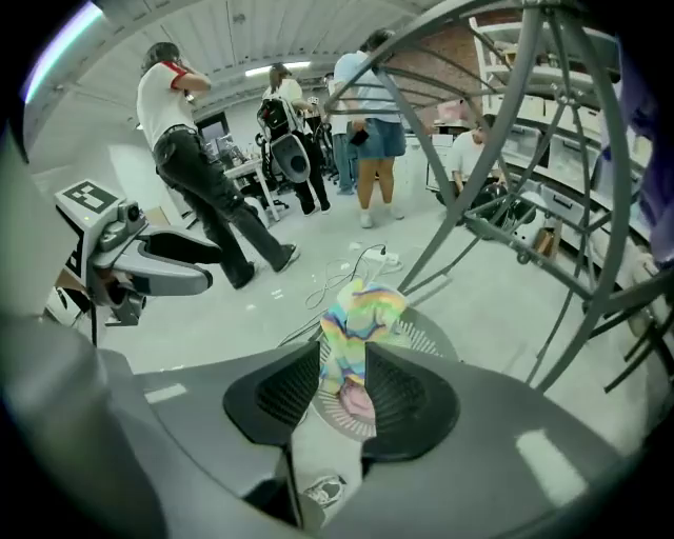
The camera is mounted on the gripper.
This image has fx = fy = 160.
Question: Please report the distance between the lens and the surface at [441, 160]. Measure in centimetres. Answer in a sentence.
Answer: From the lens, the surface at [441, 160] is about 153.6 centimetres away.

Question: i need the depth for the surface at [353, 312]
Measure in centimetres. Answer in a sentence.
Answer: The surface at [353, 312] lies at roughly 38.5 centimetres from the camera.

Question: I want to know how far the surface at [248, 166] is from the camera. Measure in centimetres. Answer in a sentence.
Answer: Seen from the camera, the surface at [248, 166] lies at a depth of 139.1 centimetres.

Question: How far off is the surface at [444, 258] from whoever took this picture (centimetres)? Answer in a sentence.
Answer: The surface at [444, 258] sits 89.5 centimetres from the camera.

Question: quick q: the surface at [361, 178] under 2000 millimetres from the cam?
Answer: yes

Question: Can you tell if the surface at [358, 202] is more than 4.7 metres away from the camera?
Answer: no

